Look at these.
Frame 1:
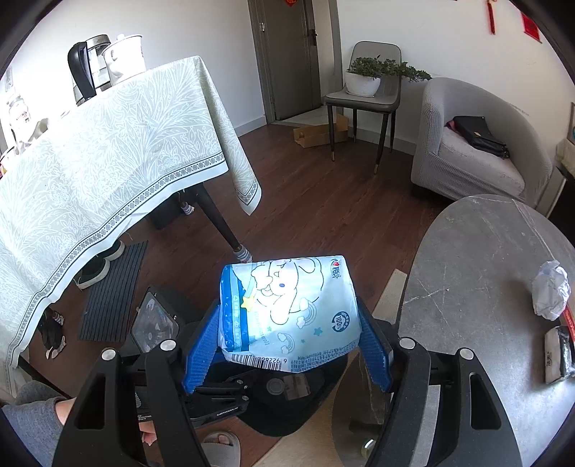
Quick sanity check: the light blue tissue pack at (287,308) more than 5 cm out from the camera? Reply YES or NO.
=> YES
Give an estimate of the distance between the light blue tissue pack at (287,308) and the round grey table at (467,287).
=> 15.7 cm
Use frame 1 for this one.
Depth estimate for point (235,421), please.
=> 46.4 cm
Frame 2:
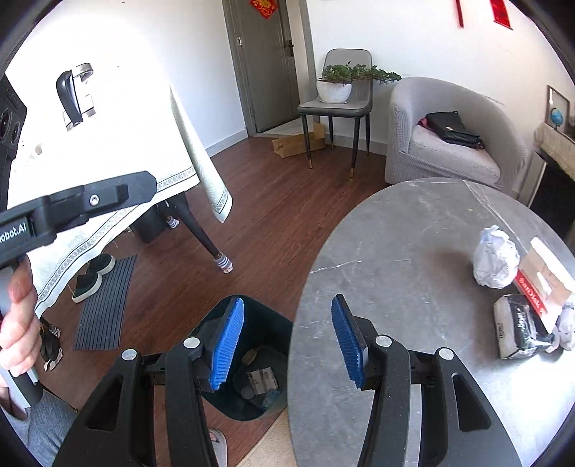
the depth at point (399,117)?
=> 72.9 cm
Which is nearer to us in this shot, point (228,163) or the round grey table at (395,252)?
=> the round grey table at (395,252)
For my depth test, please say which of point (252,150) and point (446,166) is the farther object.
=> point (252,150)
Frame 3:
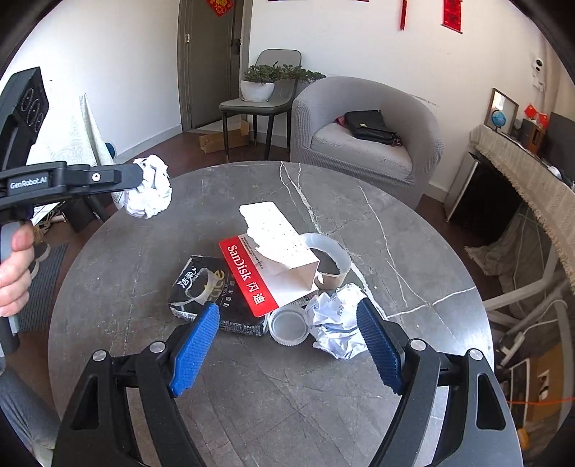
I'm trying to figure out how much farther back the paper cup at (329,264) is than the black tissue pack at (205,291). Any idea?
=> 5.7 cm
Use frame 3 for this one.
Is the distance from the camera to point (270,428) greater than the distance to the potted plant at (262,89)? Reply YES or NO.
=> NO
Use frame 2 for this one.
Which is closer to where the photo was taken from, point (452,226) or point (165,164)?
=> point (452,226)
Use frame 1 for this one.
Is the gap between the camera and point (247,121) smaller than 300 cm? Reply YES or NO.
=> YES
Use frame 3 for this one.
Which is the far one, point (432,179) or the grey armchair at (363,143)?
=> point (432,179)
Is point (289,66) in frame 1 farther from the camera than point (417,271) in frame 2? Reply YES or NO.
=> YES
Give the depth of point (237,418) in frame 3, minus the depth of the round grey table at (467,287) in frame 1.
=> -3.2 cm
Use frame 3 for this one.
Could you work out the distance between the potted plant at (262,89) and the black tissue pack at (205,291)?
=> 138.0 cm
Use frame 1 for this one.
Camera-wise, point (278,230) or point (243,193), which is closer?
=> point (243,193)
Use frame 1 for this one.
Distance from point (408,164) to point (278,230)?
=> 102.1 cm
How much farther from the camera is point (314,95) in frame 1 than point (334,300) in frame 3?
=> 211.7 cm
